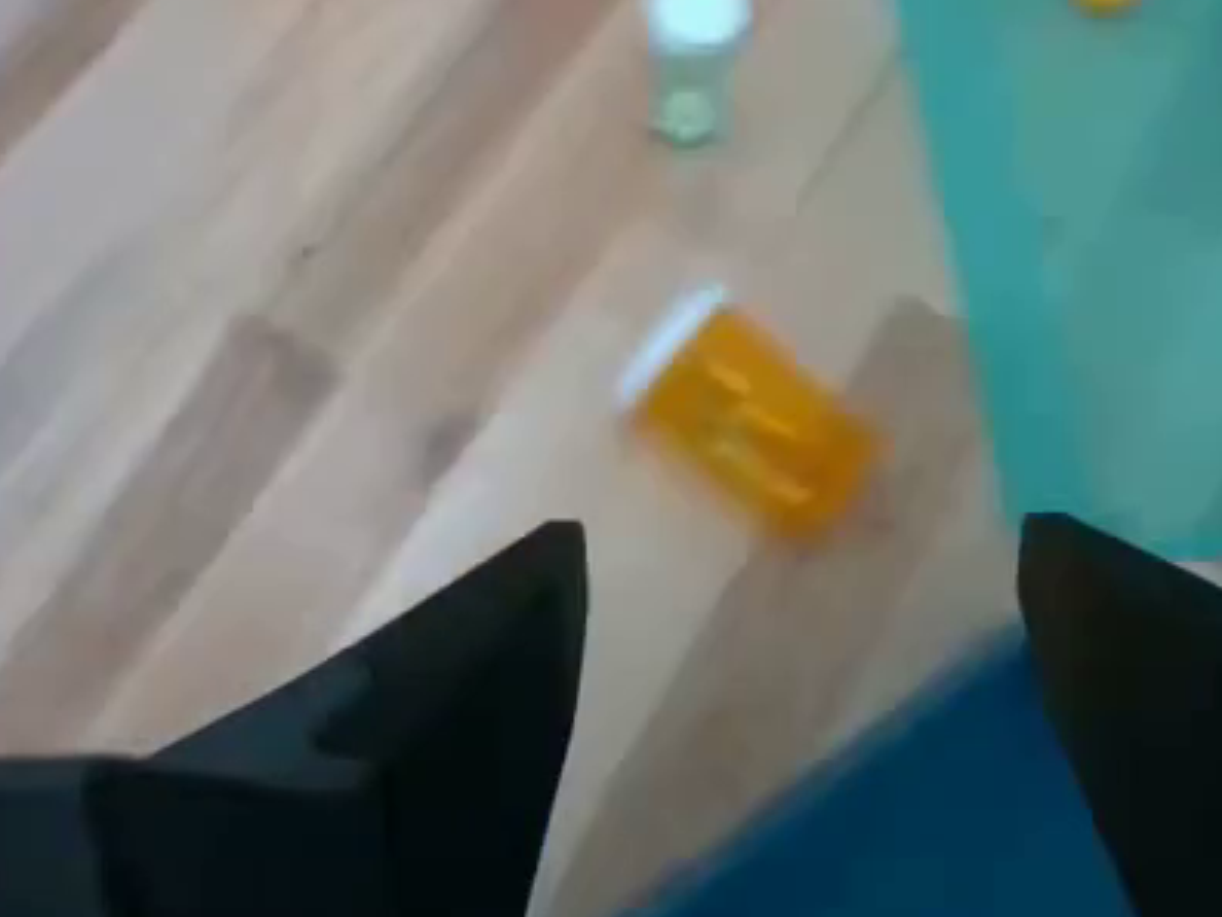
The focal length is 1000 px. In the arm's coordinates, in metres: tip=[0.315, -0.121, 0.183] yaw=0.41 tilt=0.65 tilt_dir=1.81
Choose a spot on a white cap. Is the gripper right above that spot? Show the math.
White cap: at (692, 1)
Spot straight below the gripper: (659, 641)
Error right in the picture ≈ 0.001 m
Error up in the picture ≈ 0.171 m
Picture right, in the arm's axes = (cos(yaw), sin(yaw)) = (cos(0.41), sin(0.41)) = (0.917, 0.399)
Picture up, in the arm's axes = (-sin(yaw), cos(yaw)) = (-0.399, 0.917)
Move = error right × picture right + error up × picture up = 0.001 × (0.917, 0.399) + 0.171 × (-0.399, 0.917) = (-0.067, 0.157) m
Target = tip + move = (0.315, -0.121) + (-0.067, 0.157) = (0.248, 0.036) m
Distance to move = √((-0.067)² + 0.157²) = 0.171 m
Lined up (within 0.02 m)? 0.171 ≥ 0.02, so no
